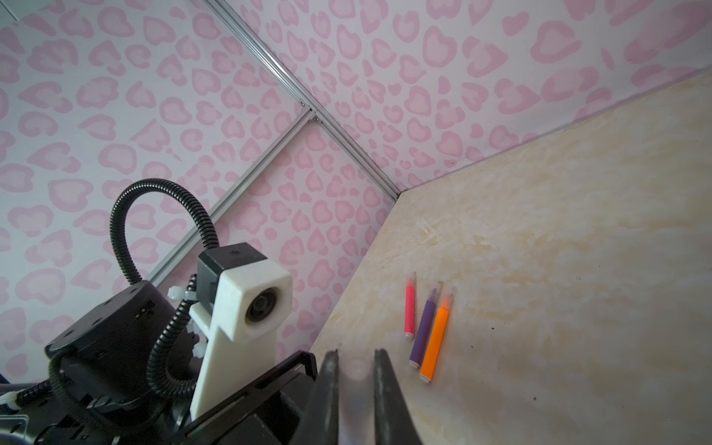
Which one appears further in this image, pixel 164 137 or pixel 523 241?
pixel 164 137

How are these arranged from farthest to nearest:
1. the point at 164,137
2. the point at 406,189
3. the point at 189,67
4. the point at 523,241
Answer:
the point at 406,189 > the point at 189,67 > the point at 164,137 > the point at 523,241

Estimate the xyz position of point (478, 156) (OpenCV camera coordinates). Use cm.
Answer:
(31.0, -15.6, 61.9)

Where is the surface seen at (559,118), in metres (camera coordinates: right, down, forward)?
(0.385, -0.184, 0.467)

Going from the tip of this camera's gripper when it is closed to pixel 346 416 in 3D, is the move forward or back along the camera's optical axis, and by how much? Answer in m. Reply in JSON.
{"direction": "back", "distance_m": 0.031}

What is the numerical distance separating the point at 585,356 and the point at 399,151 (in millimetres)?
628

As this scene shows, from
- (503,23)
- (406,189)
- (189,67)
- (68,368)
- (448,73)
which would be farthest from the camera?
(406,189)

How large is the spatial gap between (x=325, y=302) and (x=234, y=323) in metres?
0.684

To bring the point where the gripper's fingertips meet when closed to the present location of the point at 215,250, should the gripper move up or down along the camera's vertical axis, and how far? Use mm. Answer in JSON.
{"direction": "up", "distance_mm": 36}

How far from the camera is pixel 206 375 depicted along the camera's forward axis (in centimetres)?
13.0

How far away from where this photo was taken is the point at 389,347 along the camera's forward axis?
0.429 metres

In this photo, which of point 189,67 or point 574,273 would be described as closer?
point 574,273

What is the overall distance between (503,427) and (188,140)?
820 millimetres

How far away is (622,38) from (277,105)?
757 mm

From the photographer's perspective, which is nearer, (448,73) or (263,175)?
(448,73)

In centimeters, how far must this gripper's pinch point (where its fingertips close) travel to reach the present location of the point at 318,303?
70.1

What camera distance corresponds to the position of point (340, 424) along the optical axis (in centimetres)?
6.1

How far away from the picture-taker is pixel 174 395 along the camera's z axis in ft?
0.517

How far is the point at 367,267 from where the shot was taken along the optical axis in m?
0.693

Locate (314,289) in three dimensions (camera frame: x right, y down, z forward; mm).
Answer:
(-120, 189, 763)

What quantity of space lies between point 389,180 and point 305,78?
0.412 meters

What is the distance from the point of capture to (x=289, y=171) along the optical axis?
2.526ft

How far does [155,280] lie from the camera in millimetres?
567

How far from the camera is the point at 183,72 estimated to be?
2.209 ft

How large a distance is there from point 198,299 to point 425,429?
301 millimetres

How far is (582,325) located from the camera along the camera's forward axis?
0.804 ft

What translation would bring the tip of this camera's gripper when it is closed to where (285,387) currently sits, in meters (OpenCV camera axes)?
(-0.040, 0.041, 0.054)
